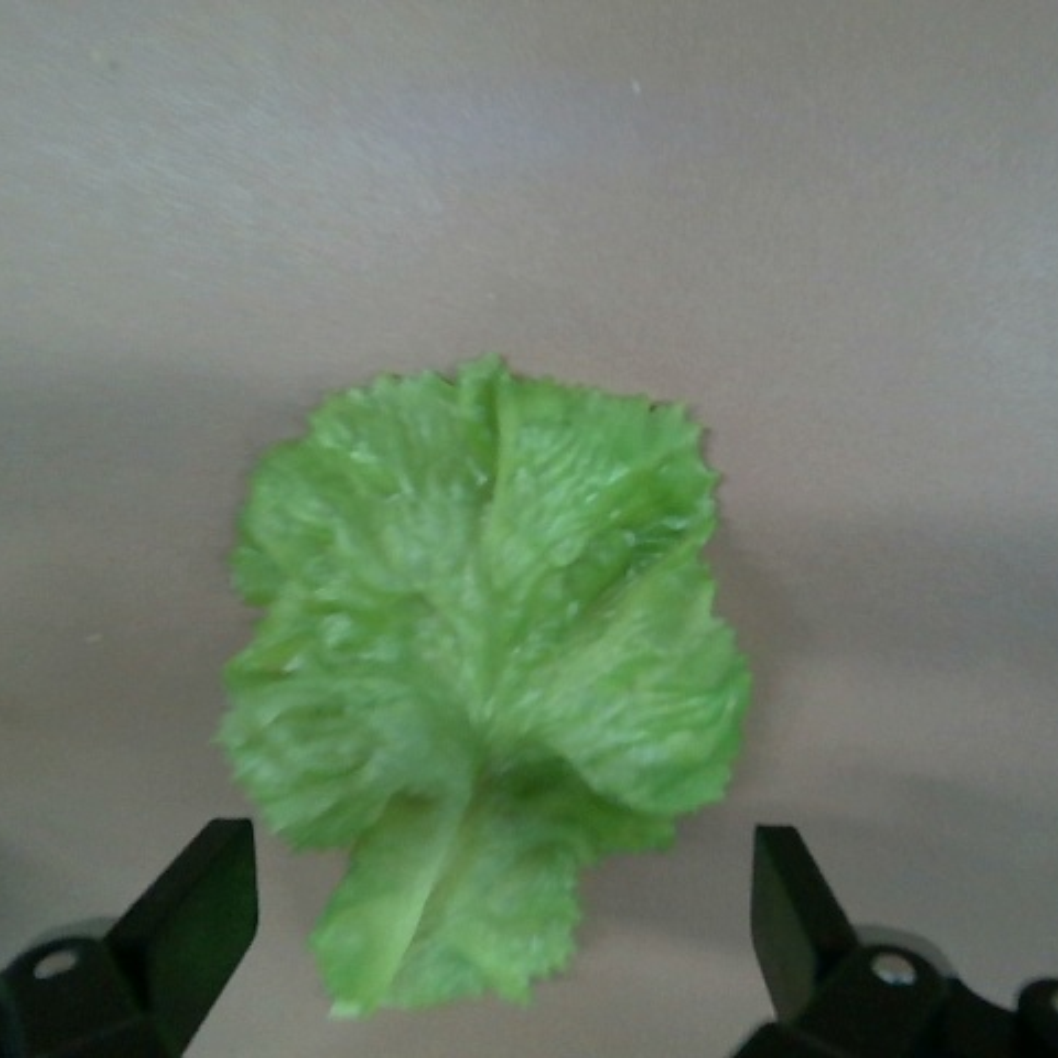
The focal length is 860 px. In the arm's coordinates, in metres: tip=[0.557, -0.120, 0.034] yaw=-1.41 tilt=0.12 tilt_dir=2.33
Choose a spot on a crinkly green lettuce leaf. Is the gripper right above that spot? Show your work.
Crinkly green lettuce leaf: pixel (490, 677)
Spot straight below the gripper: (531, 773)
Error right in the image ~ -0.009 m
Error up in the image ~ 0.023 m
Image right, in the arm's axes = (cos(yaw), sin(yaw)) = (cos(-1.41), sin(-1.41)) = (0.160, -0.987)
Image up, in the arm's axes = (-sin(yaw), cos(yaw)) = (0.987, 0.160)
Move = error right * image right + error up * image up = -0.009 * (0.160, -0.987) + 0.023 * (0.987, 0.160) = (0.021, 0.013) m
Target = tip + move = (0.557, -0.120) + (0.021, 0.013) = (0.578, -0.107) m
Length of the move = sqrt(0.021**2 + 0.013**2) = 0.025 m
Lined up (within 0.02 m)? 0.025 >= 0.02, so no
